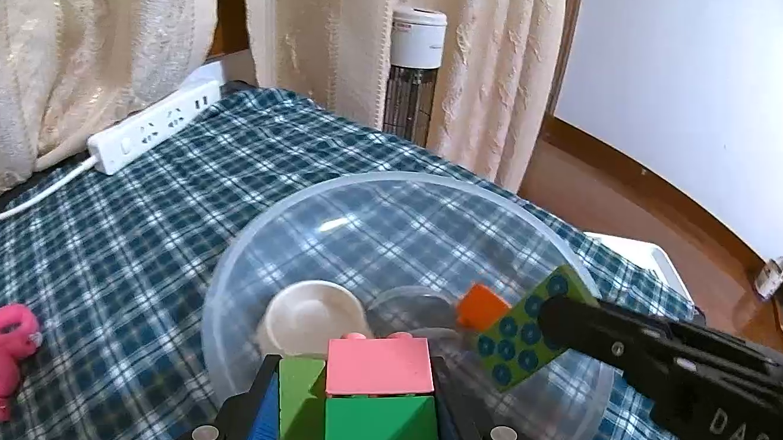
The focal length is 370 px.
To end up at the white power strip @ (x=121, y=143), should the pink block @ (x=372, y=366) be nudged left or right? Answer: left
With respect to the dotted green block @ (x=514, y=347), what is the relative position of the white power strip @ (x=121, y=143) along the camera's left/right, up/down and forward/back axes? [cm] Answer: left: 32.2 cm, then up: 17.0 cm, then forward: 17.2 cm
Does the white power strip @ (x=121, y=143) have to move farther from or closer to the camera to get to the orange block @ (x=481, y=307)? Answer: closer
